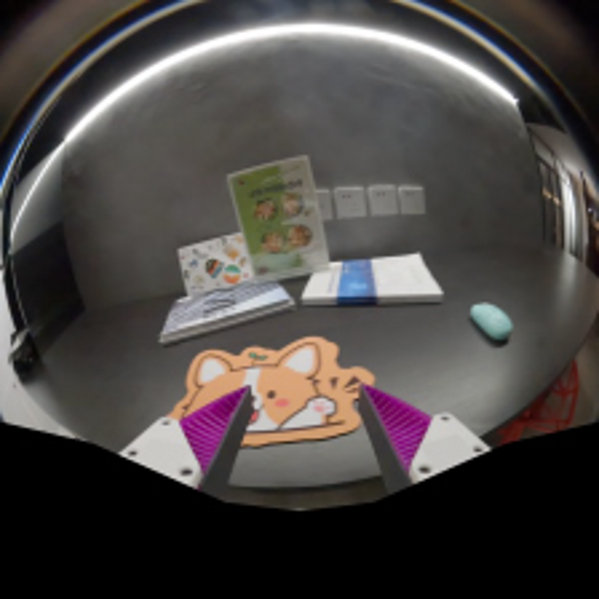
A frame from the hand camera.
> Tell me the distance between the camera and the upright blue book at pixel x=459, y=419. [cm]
Not in the image.
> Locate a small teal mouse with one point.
x=490, y=322
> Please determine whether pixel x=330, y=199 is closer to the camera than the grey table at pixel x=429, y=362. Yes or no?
No.
